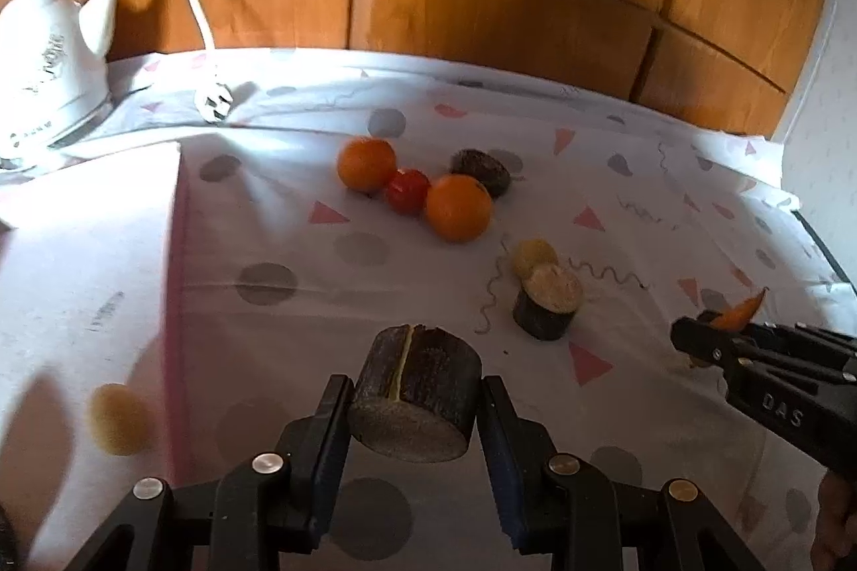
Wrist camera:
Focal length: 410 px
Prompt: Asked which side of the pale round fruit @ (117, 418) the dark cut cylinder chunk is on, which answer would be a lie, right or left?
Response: Left.

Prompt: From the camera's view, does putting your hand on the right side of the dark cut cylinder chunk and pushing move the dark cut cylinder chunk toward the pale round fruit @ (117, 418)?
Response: Yes.

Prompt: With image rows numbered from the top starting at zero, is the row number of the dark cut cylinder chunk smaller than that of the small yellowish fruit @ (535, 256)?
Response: No.

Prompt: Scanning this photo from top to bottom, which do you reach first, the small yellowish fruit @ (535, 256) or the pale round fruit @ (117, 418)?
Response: The small yellowish fruit.

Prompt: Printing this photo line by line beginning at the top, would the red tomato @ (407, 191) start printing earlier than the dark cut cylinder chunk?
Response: Yes.

